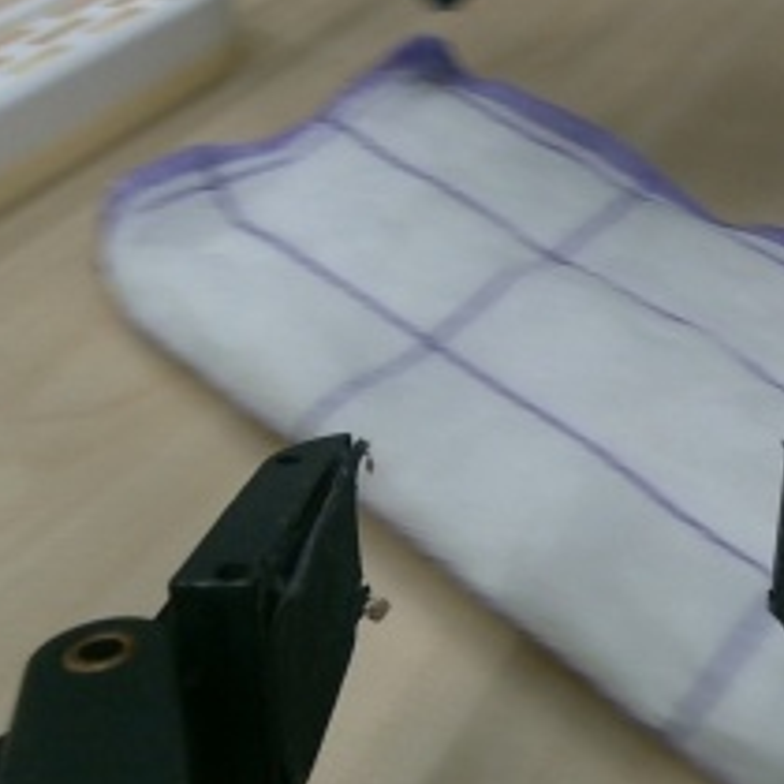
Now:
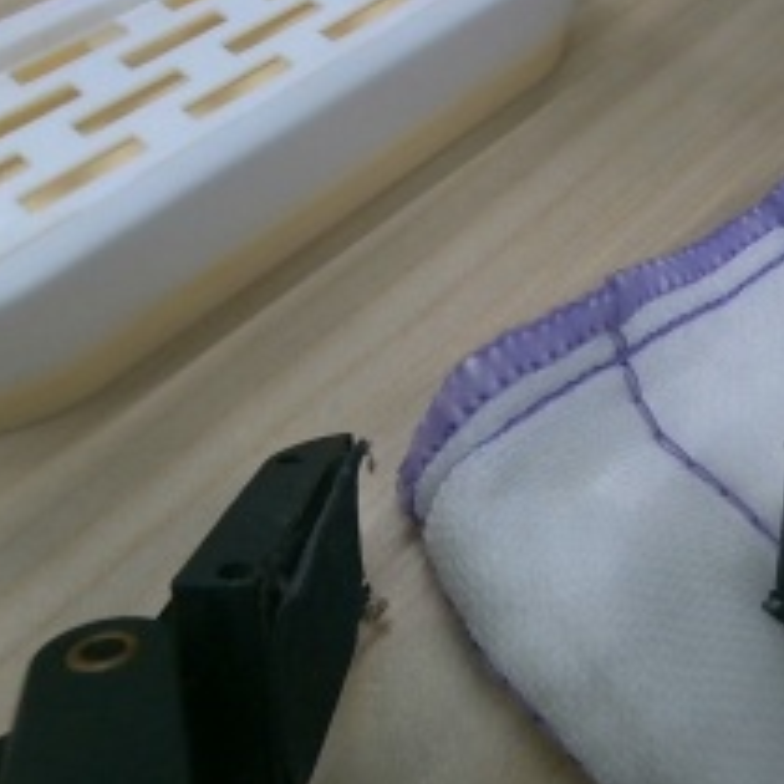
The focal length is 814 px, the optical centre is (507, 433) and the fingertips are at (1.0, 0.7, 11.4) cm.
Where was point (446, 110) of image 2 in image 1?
[147, 84]
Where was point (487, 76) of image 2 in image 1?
[171, 67]
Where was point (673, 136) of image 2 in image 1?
[299, 98]
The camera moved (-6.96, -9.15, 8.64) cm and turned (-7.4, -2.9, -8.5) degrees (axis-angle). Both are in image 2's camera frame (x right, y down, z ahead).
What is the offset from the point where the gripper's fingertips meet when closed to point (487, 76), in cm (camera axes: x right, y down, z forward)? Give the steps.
Same point in image 1: (171, 67)
Lens distortion: small
Corrected for the turn = (171, 67) rotated by (7.4, 2.9, 8.5) degrees = (264, -106)
Parallax in x = 264 - 487 = -223 px
Pixels from centre = 264 - 507 = -243 px
Depth = (focal length * move right - pixels from centre * move ahead) / parallax = (814 * (-6.96) - (-243) * 8.64) / (-223) = (-5665.44 - (-2099.52)) / (-223) = -3565.92 / (-223) = 16.0 cm
Right of the camera = (x - centre x) * depth / focal length = (487 - 507) * 16.0 / 814 = -0.4 cm
Down from the camera = (y - centre y) * depth / focal length = (76 - 433) * 16.0 / 814 = -7.0 cm
Offset = (right, down, depth) - fingertips = (-0.4, -7.0, 16.0) - (1.0, 0.7, 11.4) = (-1.4, -7.7, 4.6) cm
Would the fingertips close on that exact spot? no
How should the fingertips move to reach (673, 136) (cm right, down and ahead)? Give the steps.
Same point in image 1: (299, 98)
Lens distortion: small
Corrected for the turn = (299, 98) rotated by (7.4, 2.9, 8.5) degrees = (392, -54)
Parallax in x = 392 - 673 = -281 px
Pixels from centre = 392 - 507 = -115 px
Depth = (focal length * move right - pixels from centre * move ahead) / parallax = (814 * (-6.96) - (-115) * 8.64) / (-281) = (-5665.44 - (-993.6)) / (-281) = -4671.84 / (-281) = 16.6 cm
Right of the camera = (x - centre x) * depth / focal length = (673 - 507) * 16.6 / 814 = 3.4 cm
Down from the camera = (y - centre y) * depth / focal length = (136 - 433) * 16.6 / 814 = -6.1 cm
Offset = (right, down, depth) - fingertips = (3.4, -6.1, 16.6) - (1.0, 0.7, 11.4) = (2.4, -6.8, 5.2) cm
Would the fingertips close on that exact spot? no
